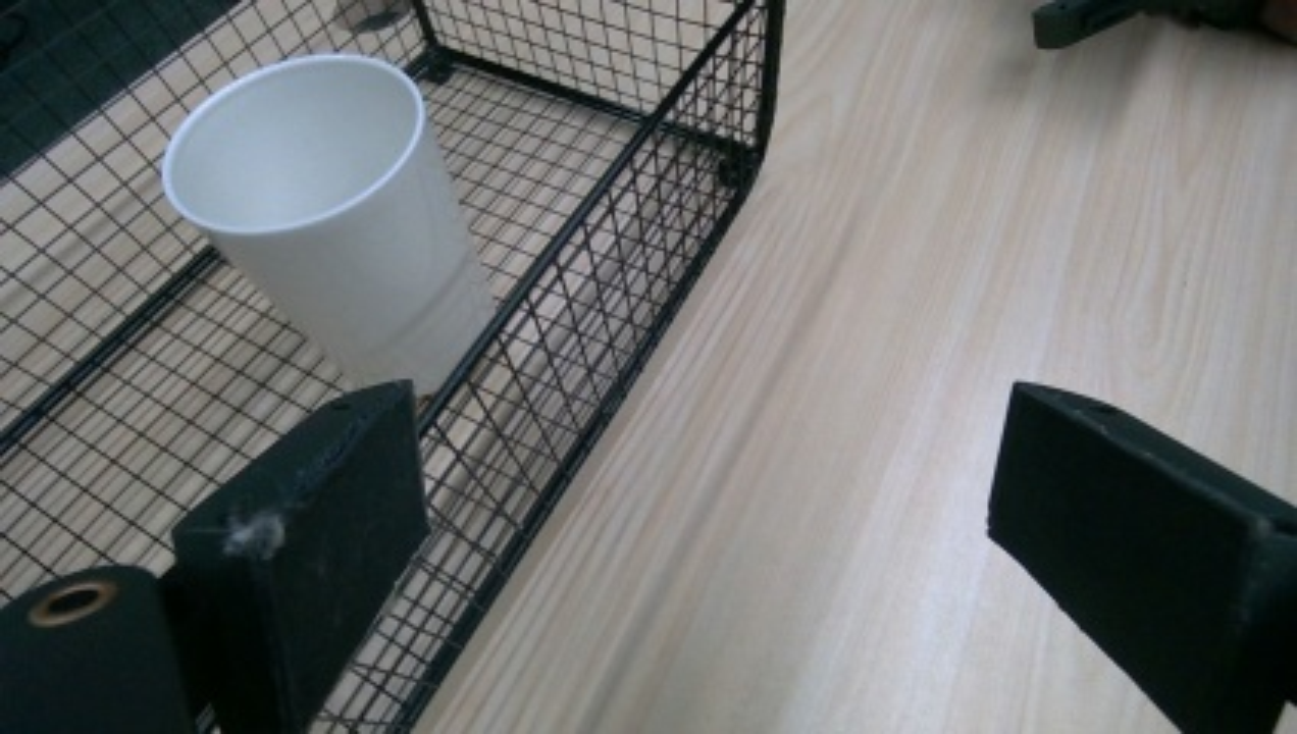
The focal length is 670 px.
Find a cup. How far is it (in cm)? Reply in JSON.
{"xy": [328, 215], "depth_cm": 16.7}
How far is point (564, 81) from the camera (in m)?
0.359
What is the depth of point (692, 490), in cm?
24.2
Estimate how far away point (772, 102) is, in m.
0.282
